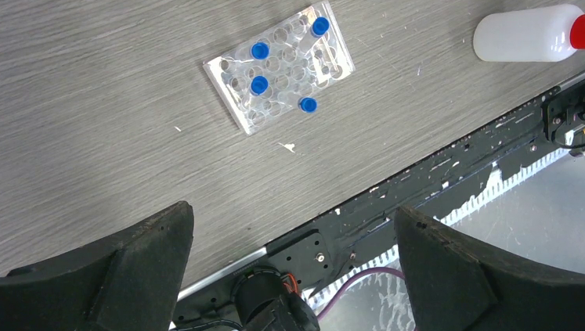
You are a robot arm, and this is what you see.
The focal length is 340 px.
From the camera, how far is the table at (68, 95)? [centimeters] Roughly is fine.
30 cm

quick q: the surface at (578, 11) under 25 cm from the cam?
No

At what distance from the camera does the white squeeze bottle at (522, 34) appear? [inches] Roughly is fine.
15 in

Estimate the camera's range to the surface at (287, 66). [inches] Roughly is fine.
14 in

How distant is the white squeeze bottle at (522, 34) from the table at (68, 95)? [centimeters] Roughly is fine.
47 cm

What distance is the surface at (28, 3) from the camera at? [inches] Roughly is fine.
11 in

